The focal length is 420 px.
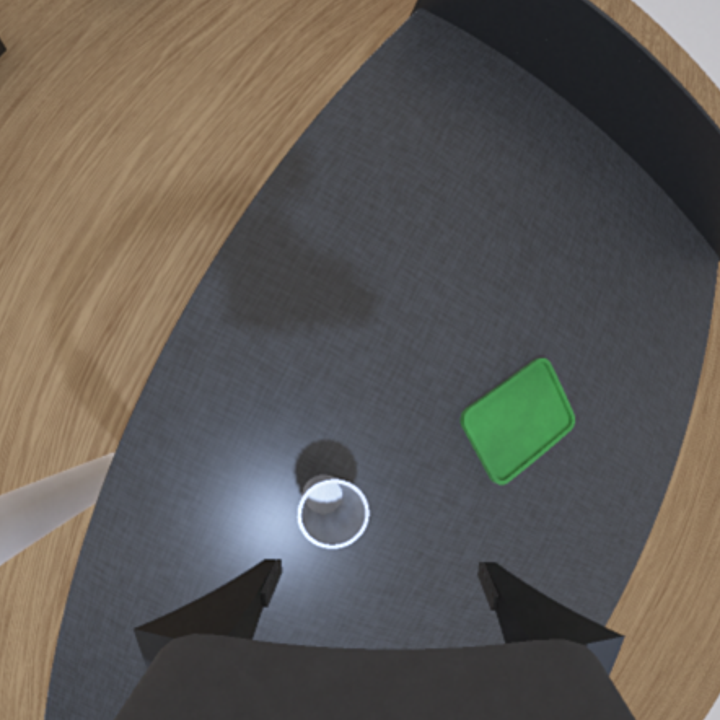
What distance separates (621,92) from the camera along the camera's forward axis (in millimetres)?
503

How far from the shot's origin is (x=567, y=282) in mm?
546

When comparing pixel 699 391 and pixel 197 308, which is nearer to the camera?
pixel 197 308

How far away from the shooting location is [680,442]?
583 mm

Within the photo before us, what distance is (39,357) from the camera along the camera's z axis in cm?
117.0

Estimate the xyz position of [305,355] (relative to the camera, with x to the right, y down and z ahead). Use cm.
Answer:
(-6.1, -0.5, 46.0)

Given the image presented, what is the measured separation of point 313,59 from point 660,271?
161.2 centimetres

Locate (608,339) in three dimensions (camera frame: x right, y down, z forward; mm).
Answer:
(377, -38, 556)

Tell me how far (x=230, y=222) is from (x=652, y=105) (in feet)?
4.17

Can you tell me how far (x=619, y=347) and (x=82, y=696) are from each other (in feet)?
3.15

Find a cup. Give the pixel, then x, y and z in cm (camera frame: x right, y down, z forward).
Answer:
(331,512), at (-3.3, 17.1, 44.7)

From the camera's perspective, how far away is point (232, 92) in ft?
4.56

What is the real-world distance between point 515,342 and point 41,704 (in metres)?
2.26

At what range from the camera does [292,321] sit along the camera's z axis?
46.1 centimetres

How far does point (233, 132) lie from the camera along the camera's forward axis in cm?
137.8

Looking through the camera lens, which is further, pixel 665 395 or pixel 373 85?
pixel 665 395

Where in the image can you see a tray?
(518, 421)

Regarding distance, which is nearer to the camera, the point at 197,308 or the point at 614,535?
the point at 197,308

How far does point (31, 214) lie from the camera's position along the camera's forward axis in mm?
1190
